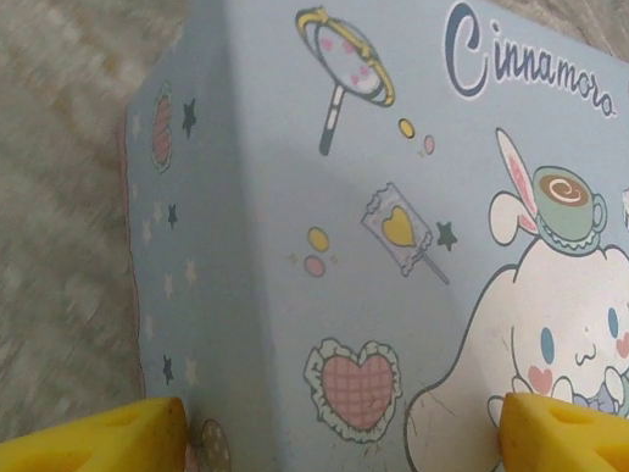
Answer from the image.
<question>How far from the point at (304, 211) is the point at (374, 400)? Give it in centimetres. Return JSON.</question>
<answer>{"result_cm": 3.3}</answer>
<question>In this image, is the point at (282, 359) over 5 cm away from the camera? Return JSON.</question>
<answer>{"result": true}</answer>
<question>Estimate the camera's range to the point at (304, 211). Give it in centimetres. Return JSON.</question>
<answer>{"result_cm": 7.7}</answer>
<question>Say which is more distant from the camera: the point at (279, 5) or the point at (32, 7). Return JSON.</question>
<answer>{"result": "point at (32, 7)"}</answer>
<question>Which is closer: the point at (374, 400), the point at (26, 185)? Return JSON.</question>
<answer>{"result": "point at (374, 400)"}</answer>
